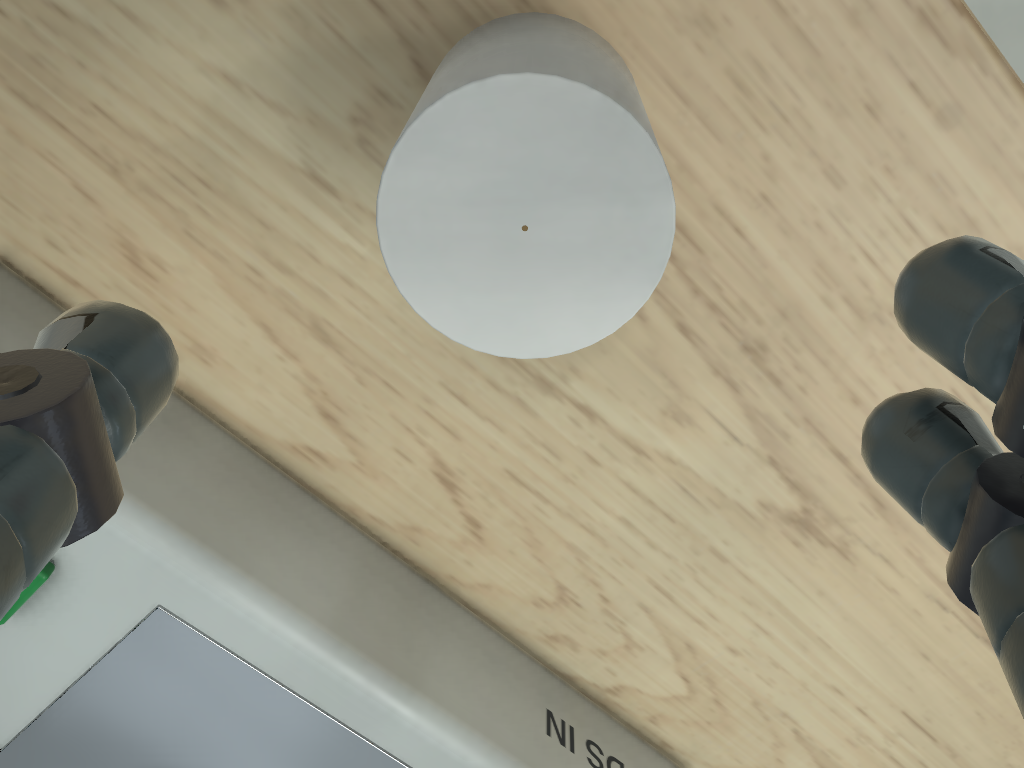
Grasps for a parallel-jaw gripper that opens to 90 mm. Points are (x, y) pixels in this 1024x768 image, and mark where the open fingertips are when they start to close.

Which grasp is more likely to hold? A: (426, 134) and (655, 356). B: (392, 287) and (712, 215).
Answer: B

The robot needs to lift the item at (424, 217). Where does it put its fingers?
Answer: [[351, 164], [710, 188]]

